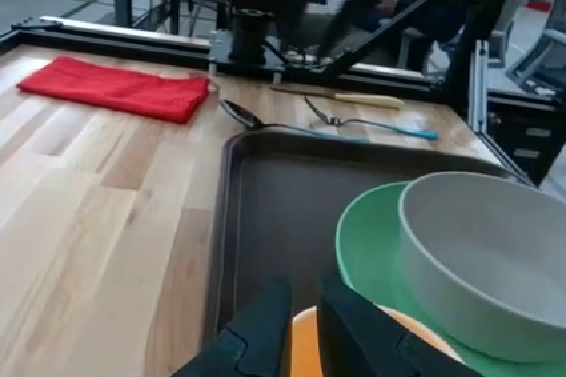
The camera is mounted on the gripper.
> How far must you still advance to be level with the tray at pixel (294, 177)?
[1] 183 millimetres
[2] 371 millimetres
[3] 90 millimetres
[2]
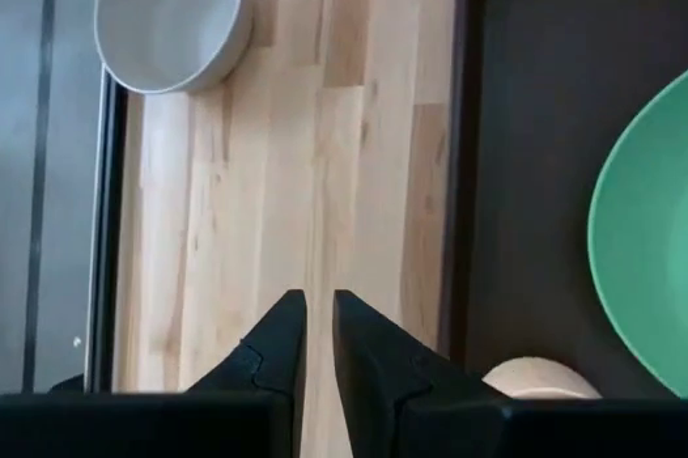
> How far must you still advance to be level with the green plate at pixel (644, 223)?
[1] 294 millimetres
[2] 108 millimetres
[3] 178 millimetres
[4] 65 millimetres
[3]
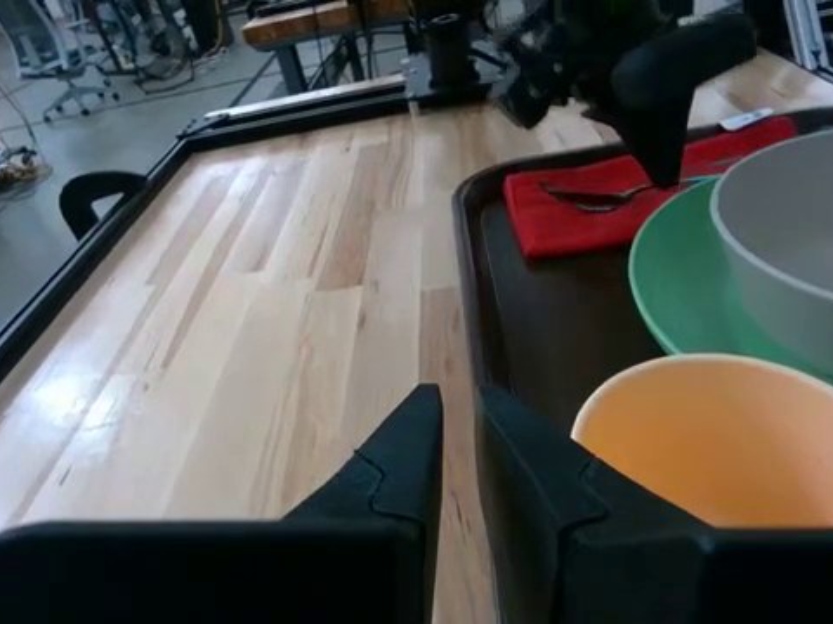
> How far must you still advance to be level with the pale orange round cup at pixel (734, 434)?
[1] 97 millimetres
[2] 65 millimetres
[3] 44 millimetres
[2]
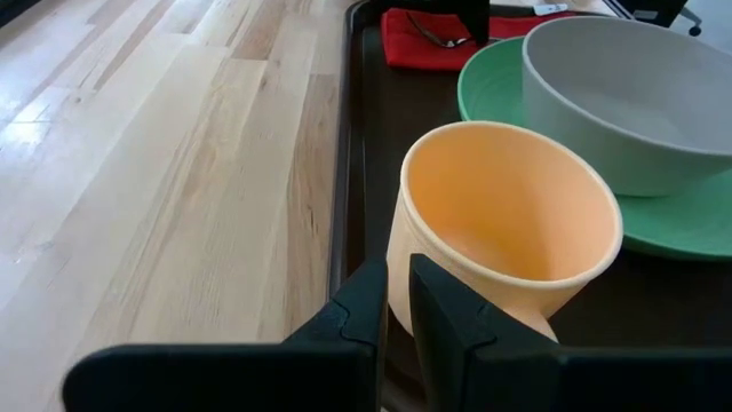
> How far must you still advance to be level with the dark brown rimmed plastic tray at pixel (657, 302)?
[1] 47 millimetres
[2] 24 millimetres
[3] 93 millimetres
[3]
